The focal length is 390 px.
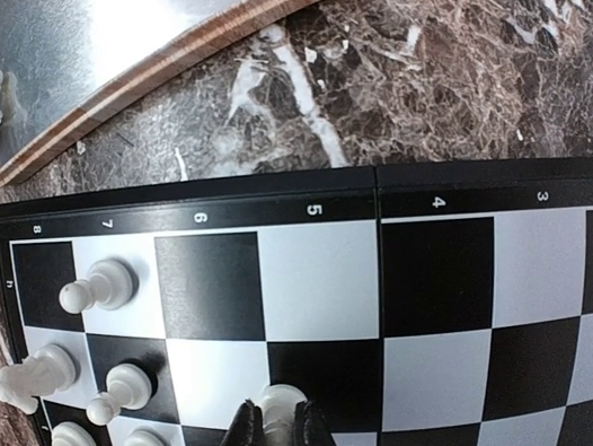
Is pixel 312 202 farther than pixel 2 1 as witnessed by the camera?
No

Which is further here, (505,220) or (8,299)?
(8,299)

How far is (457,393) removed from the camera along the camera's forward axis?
10.1 cm

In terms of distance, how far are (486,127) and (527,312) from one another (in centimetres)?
5.7

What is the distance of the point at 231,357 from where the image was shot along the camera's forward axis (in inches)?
4.24

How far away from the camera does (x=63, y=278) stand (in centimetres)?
11.3

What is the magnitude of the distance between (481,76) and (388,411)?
107mm

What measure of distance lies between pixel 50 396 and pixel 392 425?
12.6cm

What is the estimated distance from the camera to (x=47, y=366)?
0.106 m

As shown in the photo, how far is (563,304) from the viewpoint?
0.095 metres

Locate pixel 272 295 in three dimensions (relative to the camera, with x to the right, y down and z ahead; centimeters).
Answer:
(-0.7, 2.0, 10.5)

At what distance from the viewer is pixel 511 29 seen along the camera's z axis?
0.344 ft

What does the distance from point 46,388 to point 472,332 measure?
136 mm

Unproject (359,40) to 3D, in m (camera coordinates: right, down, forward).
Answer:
(0.020, -0.057, 0.112)

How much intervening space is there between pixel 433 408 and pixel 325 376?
3.5 centimetres

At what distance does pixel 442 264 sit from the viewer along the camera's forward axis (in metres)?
0.099

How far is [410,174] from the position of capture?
0.322 feet

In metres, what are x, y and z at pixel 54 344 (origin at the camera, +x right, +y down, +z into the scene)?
(-0.086, 0.044, 0.114)

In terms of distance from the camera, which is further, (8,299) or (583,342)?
(8,299)

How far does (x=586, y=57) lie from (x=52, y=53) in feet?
0.661

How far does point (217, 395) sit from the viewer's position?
0.109 meters
